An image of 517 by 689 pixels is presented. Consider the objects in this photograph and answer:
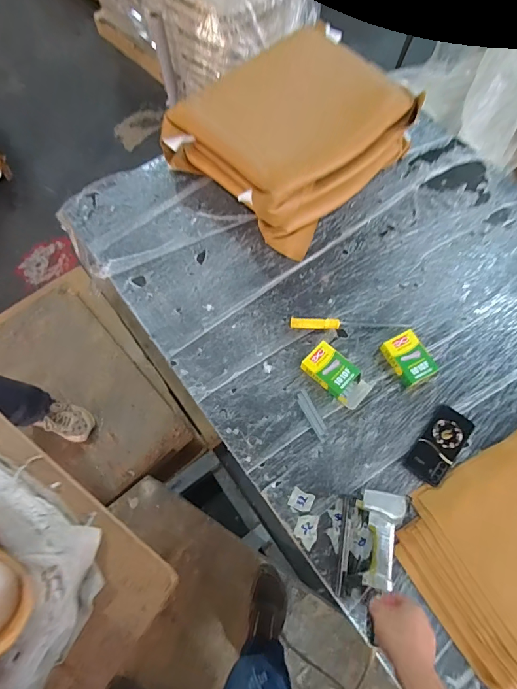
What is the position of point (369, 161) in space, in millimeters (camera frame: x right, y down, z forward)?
(284, -470, 995)

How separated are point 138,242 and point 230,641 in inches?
44.90

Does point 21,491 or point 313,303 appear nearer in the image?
point 21,491

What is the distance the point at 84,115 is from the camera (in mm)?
2139

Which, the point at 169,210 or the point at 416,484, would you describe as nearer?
the point at 416,484

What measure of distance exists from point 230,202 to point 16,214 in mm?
1552

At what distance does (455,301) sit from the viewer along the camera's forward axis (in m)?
0.937

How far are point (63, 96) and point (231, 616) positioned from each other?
2.530m

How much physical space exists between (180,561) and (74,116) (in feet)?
7.447

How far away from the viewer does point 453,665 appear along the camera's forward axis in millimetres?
685

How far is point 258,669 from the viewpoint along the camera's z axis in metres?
0.674

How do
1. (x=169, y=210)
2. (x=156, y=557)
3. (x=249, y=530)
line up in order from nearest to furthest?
(x=156, y=557) → (x=169, y=210) → (x=249, y=530)

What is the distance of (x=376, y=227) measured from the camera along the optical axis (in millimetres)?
1019

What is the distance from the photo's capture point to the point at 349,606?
71.2cm

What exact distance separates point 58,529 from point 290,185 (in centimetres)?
79.0

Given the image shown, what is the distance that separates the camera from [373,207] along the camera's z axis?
3.415ft

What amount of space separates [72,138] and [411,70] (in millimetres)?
1763

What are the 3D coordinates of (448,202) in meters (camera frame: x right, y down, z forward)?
(0.512, -0.383, 1.046)

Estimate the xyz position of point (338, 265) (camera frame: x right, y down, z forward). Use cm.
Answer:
(20.3, -20.0, 98.5)

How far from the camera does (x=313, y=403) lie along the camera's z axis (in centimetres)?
85.7

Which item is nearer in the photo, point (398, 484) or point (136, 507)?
point (398, 484)

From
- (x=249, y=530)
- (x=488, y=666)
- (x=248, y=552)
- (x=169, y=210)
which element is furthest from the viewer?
(x=249, y=530)

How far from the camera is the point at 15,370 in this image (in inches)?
58.44
